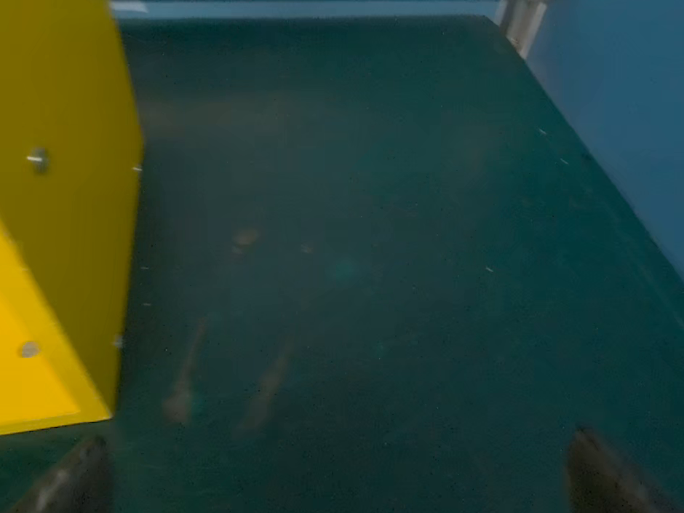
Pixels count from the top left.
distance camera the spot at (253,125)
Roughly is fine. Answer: ~40 cm
